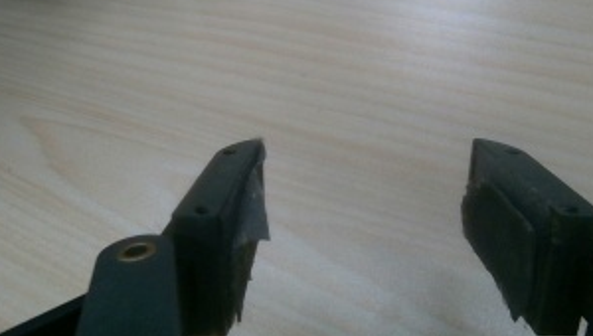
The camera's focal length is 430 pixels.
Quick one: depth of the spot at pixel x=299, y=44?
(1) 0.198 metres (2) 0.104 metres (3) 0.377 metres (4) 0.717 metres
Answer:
(1) 0.198 metres
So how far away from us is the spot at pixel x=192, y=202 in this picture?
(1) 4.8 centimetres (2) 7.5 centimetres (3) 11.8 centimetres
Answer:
(2) 7.5 centimetres
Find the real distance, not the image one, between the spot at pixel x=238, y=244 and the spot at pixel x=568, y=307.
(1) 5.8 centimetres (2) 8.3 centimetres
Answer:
(1) 5.8 centimetres
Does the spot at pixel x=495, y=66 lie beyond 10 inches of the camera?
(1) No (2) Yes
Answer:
(1) No
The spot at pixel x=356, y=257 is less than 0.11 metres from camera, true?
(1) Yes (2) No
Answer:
(2) No
